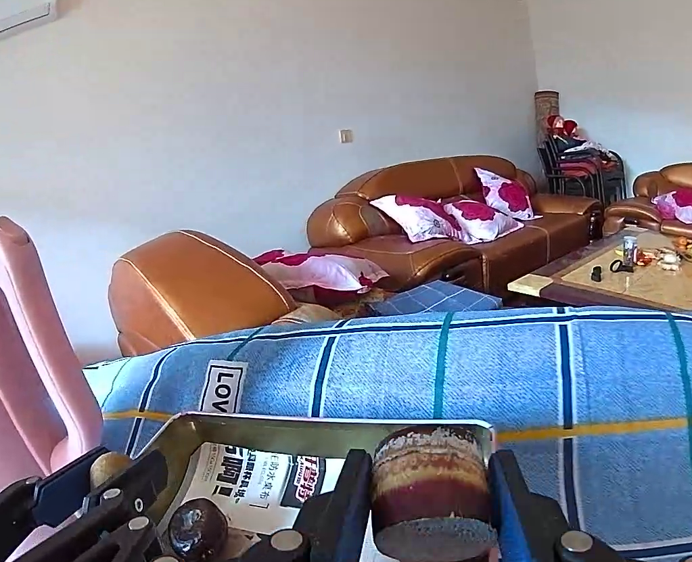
**hey which is further back, point (x=348, y=383) or point (x=451, y=120)**
point (x=451, y=120)

**hey which is further back, point (x=243, y=433) or point (x=626, y=143)**
point (x=626, y=143)

**hey which is further back, point (x=591, y=109) or point (x=433, y=67)**
point (x=591, y=109)

**how far point (x=348, y=383) from point (x=243, y=433)
Use m. Digits only.**
0.07

**If I'm looking through this camera, how far away is point (x=249, y=221) (m)? Digits only.**
2.32

**Based on this photo, what's the distance between point (x=249, y=221) and point (x=451, y=120) (m)? Digits only.**
1.83

**Say how far point (x=591, y=109) is from point (x=433, y=67). Use m. Digits only.**
1.78

